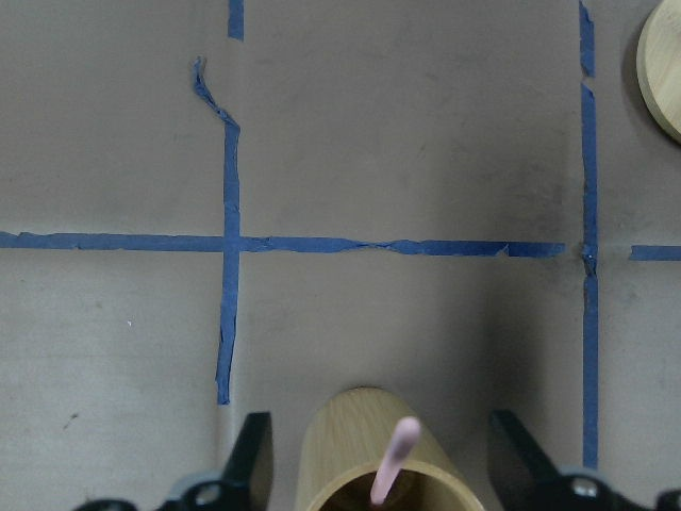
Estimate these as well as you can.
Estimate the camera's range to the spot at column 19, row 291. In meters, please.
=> 0.306 meters
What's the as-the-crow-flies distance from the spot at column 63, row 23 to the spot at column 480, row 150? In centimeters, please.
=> 28.2 centimeters
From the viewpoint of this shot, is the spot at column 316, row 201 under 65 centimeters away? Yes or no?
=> yes
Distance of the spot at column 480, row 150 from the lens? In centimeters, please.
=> 32.5 centimeters
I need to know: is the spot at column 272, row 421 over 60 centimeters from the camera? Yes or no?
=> no
